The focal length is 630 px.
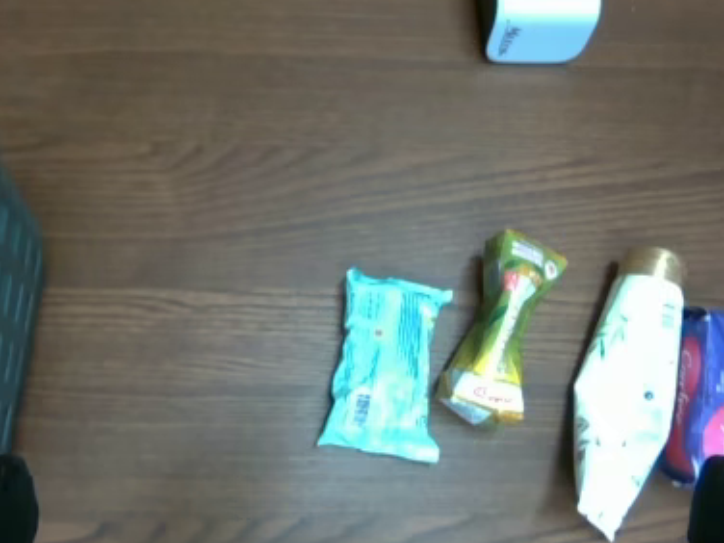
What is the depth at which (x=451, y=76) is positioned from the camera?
21.77 inches

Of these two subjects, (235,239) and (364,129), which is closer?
(235,239)

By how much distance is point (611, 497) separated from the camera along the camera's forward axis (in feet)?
1.365

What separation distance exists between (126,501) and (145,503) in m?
0.013

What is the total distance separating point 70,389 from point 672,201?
1.657 ft

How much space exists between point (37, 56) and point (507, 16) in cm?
39.2

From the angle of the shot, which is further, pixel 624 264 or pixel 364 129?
pixel 364 129

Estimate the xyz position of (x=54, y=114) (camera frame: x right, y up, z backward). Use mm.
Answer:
(-249, 127, -501)

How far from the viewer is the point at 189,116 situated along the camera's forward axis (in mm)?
513

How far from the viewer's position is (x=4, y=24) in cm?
52.2

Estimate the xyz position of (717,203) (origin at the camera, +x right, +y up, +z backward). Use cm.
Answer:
(30.8, 5.9, -54.3)

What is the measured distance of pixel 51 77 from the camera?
0.511 meters

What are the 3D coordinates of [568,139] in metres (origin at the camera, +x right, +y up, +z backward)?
(0.180, 0.115, -0.546)

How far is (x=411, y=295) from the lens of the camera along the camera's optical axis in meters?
0.454

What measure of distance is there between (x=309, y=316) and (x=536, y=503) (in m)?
0.213

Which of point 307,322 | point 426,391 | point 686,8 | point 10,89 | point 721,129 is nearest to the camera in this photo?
point 426,391

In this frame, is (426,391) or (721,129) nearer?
(426,391)

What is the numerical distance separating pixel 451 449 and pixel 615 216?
0.789 feet

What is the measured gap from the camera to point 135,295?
0.464 meters

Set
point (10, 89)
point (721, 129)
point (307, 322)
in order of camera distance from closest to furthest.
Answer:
point (307, 322) < point (10, 89) < point (721, 129)

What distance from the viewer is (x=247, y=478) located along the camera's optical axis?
434 mm

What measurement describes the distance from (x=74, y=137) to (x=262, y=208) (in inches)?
6.42

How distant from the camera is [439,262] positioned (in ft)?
1.636
